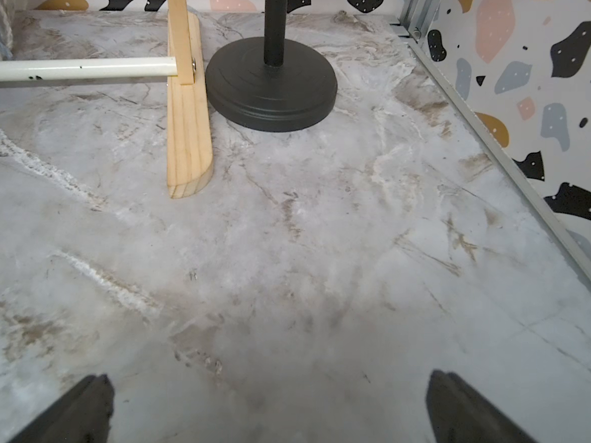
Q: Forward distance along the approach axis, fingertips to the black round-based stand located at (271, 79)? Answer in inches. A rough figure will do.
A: 8 inches
